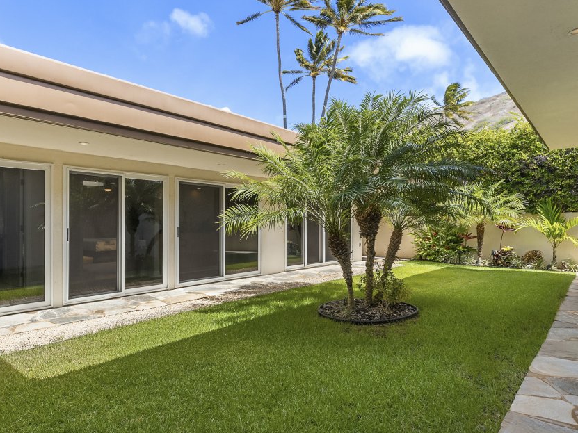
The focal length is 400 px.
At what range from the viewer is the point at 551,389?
3.68 meters

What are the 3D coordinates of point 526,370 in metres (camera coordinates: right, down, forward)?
(2.29, 1.51, 4.14)

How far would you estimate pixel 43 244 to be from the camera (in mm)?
6412

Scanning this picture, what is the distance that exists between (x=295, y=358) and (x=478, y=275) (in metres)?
8.43

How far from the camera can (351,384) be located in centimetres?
365

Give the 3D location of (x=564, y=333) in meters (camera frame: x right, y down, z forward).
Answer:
(3.54, 1.53, 5.60)

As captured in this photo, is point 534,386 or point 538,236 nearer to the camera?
point 534,386

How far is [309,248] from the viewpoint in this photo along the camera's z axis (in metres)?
12.9

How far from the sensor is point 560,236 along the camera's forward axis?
12.6 metres

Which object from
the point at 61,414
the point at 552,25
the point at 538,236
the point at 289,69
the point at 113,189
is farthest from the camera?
the point at 289,69

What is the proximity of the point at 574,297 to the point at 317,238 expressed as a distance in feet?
22.2

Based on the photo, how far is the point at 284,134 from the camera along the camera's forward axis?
33.4ft

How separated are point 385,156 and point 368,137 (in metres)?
0.38

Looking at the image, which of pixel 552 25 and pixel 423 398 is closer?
pixel 423 398

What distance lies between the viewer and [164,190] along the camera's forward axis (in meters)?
8.35

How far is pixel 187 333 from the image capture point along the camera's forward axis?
514cm

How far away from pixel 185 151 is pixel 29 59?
265 cm

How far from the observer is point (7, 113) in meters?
4.34

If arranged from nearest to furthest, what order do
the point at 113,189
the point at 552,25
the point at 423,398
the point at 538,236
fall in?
the point at 423,398
the point at 552,25
the point at 113,189
the point at 538,236

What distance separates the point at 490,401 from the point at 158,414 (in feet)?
8.69

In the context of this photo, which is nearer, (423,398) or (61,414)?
(61,414)

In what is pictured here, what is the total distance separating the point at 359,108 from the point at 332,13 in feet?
62.6

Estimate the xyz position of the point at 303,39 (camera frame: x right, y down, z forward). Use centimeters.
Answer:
(84, -1161, 2723)
